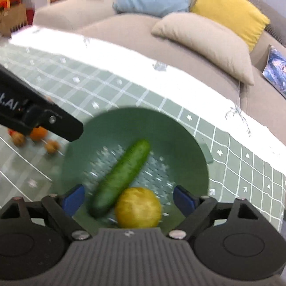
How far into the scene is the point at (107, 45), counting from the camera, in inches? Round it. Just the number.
19

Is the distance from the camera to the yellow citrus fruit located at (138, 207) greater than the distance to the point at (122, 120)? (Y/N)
N

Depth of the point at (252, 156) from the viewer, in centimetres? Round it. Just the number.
38

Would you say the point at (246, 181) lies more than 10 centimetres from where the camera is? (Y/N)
Y

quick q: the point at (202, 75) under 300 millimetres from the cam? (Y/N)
N

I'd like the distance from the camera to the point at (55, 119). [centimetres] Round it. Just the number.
10

